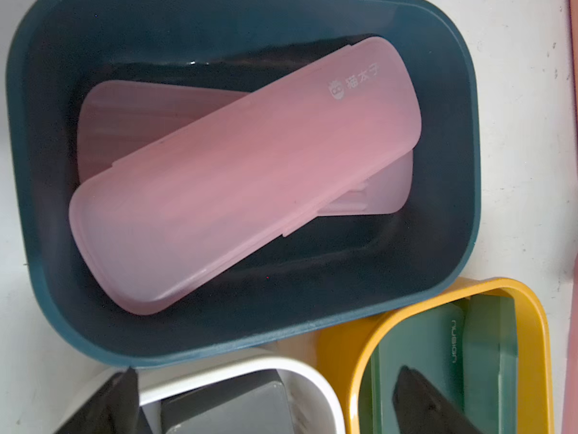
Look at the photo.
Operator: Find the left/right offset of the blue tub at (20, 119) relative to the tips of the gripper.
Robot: Left by 98mm.
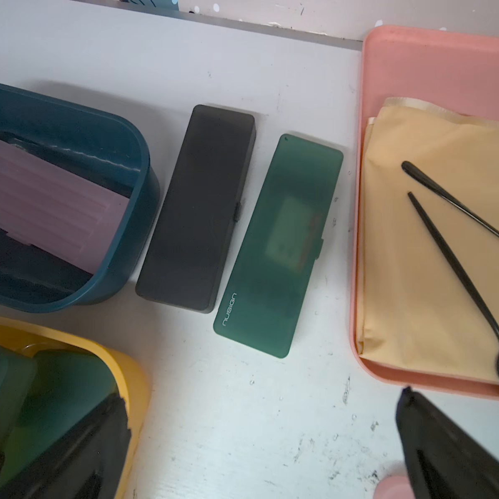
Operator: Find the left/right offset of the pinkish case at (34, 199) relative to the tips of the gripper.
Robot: Left by 221mm.
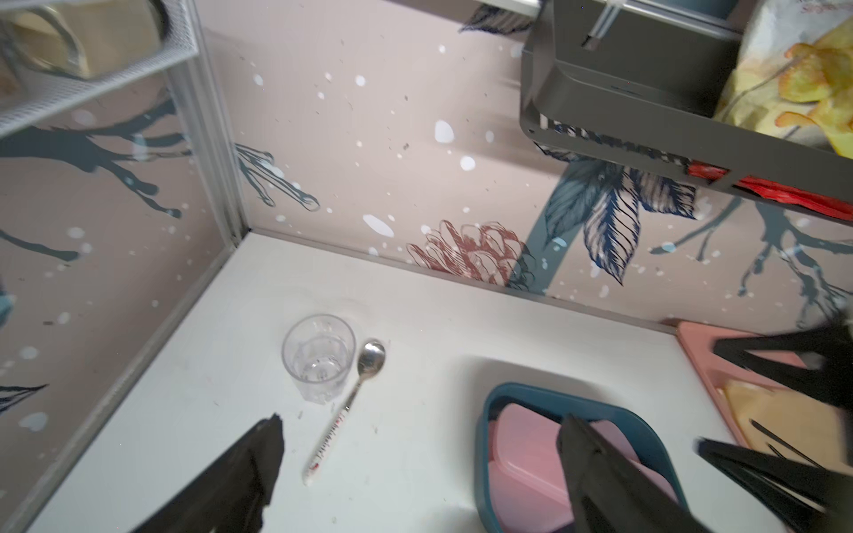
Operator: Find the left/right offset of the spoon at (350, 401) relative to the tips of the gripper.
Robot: Left by 95mm.
